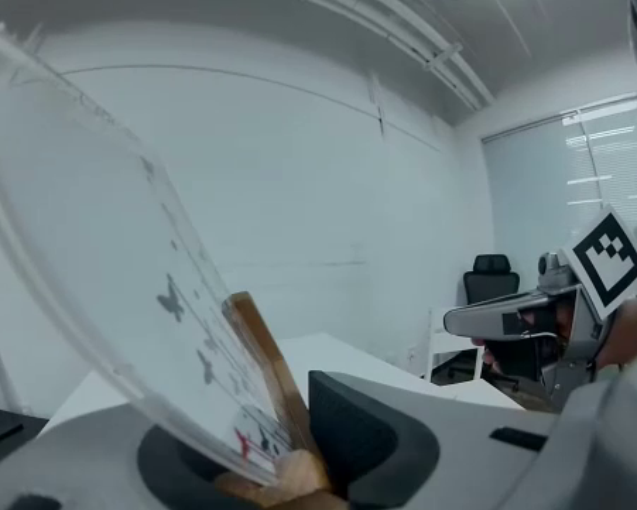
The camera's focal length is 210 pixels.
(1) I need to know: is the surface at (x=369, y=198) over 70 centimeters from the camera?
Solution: Yes
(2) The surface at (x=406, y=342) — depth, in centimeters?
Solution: 155.7 centimeters.
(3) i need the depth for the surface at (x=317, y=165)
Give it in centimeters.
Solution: I'd estimate 120.5 centimeters.
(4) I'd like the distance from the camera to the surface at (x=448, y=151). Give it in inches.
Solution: Depth: 84.4 inches.
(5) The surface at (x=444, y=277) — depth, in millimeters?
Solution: Maybe 1878 millimeters.
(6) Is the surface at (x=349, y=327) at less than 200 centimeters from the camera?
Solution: Yes
